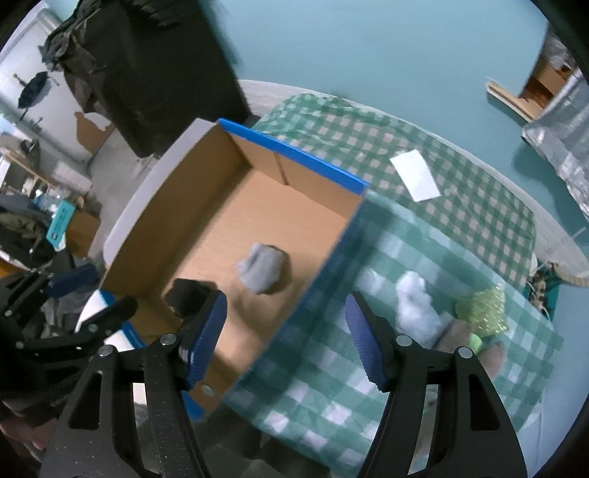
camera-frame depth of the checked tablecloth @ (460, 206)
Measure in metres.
0.593
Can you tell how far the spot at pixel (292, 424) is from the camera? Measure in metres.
0.239
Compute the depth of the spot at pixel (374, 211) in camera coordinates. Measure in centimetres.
30.9
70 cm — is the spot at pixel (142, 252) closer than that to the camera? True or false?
true
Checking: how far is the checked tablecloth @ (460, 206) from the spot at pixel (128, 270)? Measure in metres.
0.893
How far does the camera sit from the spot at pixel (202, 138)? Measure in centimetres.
27.4
